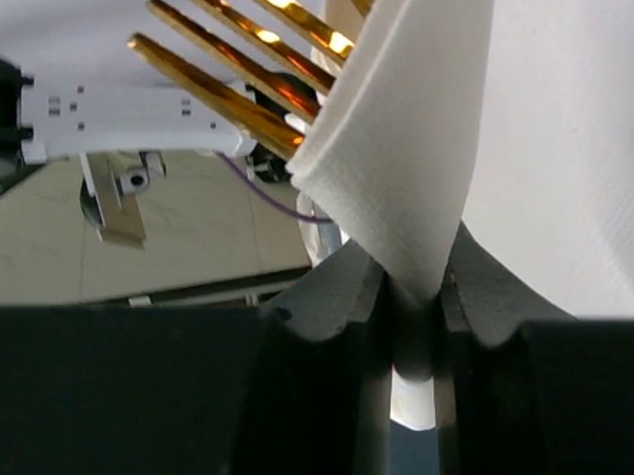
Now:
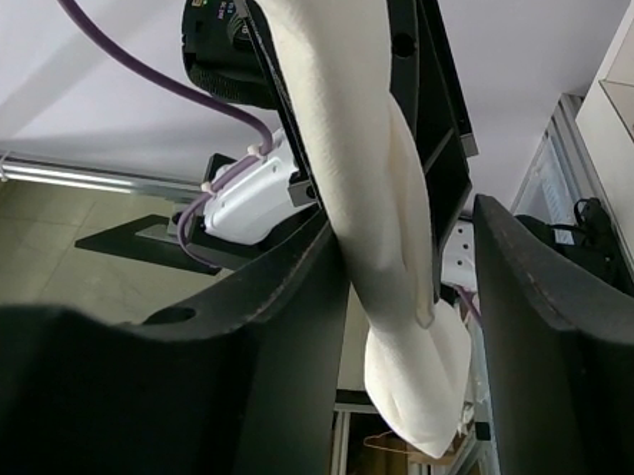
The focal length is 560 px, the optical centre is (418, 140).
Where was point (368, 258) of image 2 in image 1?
moved
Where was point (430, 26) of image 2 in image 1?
moved
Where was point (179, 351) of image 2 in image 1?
on the gripper
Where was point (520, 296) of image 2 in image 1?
on the gripper
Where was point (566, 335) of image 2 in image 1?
on the gripper
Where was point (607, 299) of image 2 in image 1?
on the gripper
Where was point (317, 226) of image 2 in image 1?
on the gripper
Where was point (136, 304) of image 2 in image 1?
out of view
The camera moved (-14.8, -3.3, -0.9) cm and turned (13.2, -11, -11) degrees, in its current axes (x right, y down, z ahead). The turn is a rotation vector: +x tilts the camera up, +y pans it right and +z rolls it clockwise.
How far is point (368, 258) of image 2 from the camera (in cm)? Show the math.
Match in image 1: it moved, so can't triangulate
Estimated depth ≈ 12.6 cm
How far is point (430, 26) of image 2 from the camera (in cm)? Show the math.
Match in image 1: it moved, so can't triangulate
Estimated depth ≈ 21.6 cm
